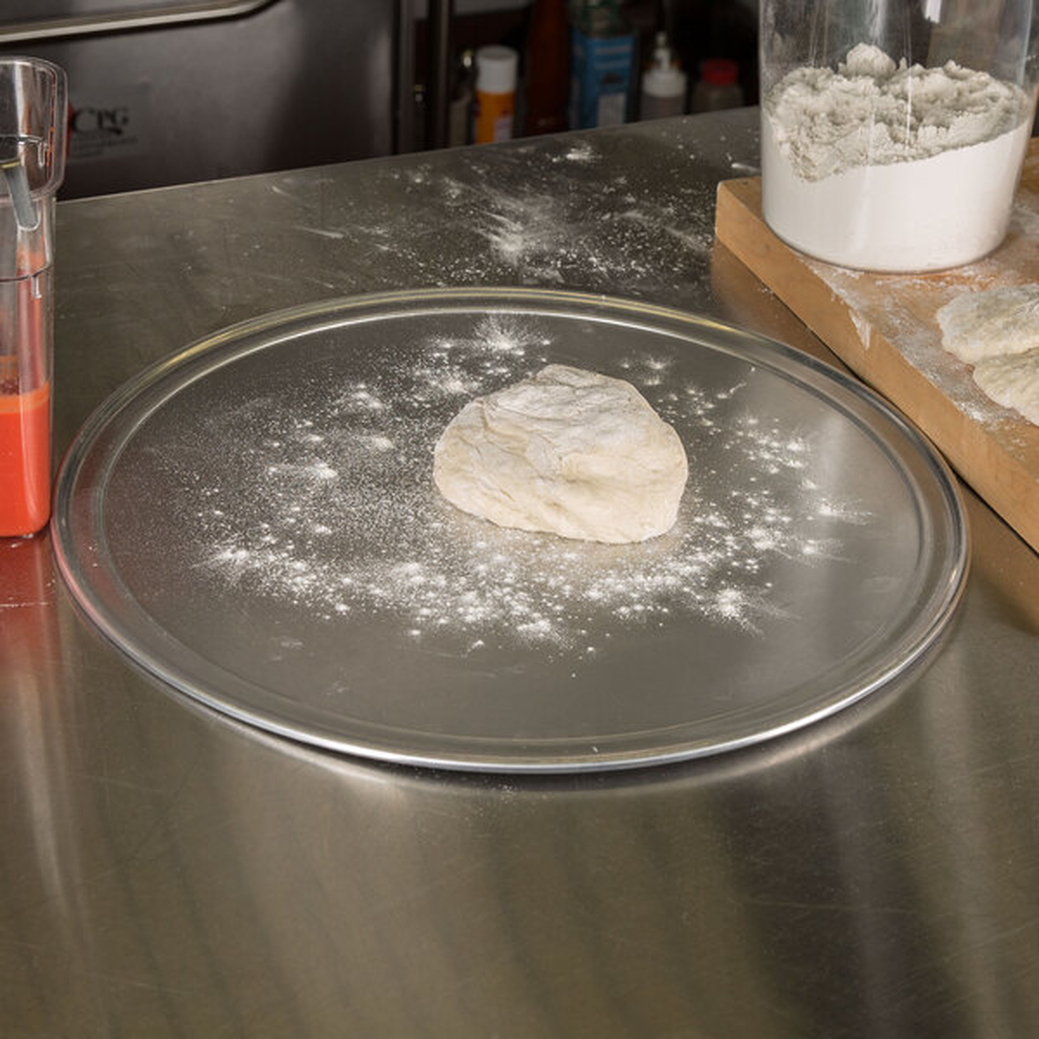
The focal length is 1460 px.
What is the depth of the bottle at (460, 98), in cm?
203.3
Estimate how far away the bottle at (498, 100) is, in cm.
198.8
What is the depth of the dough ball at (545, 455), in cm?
82.7
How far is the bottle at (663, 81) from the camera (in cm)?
205.3
